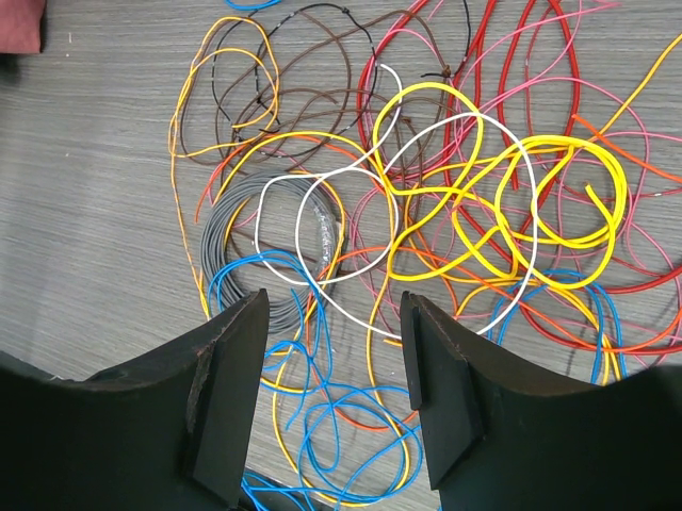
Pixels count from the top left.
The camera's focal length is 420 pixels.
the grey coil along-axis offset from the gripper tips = 3.1 inches
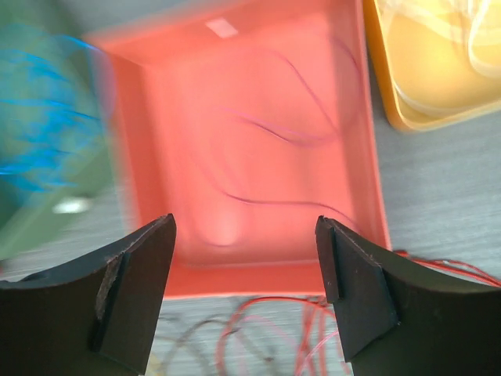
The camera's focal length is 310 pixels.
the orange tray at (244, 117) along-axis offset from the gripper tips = 5.3 inches
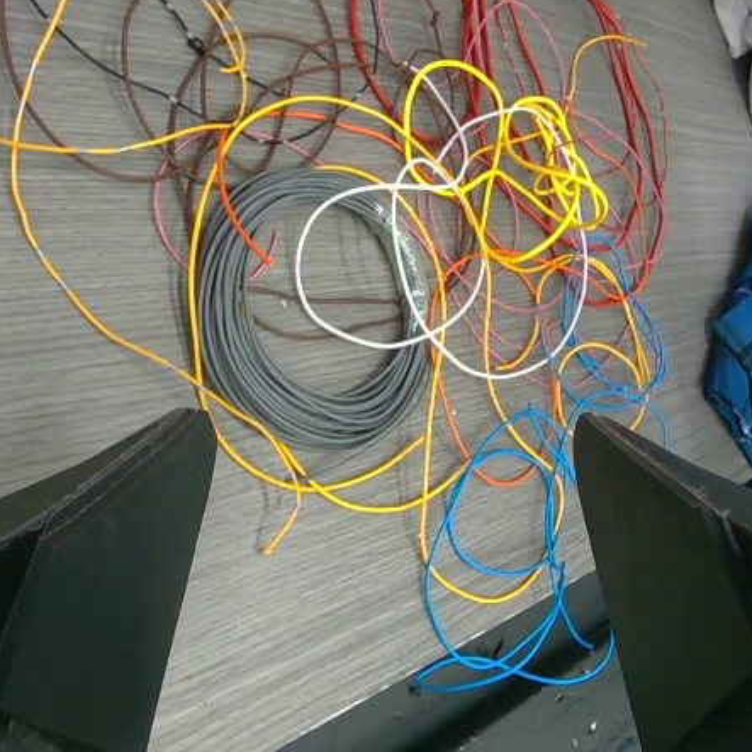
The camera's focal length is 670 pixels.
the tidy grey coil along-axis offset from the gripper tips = 2.8 inches
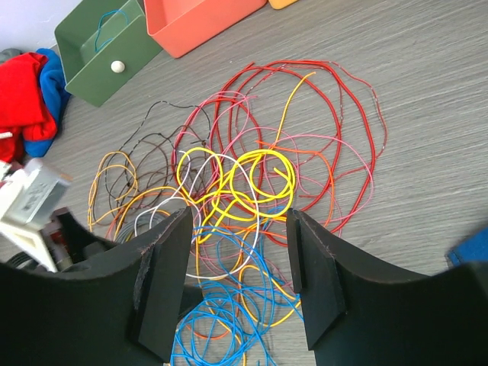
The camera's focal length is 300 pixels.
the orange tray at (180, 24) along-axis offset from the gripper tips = 14.7 inches
